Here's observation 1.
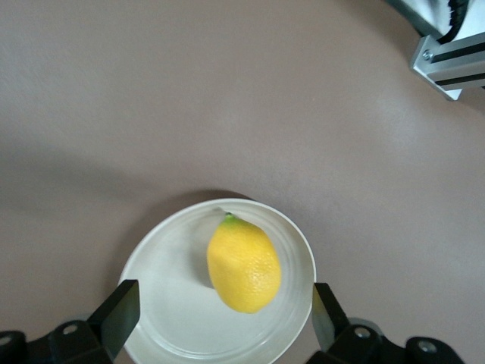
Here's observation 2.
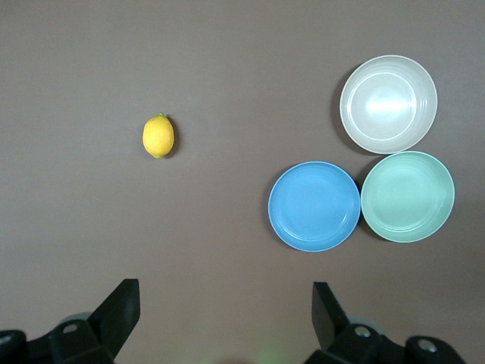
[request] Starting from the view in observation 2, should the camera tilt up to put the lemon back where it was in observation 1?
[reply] yes
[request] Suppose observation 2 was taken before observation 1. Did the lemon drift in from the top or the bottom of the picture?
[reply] the top
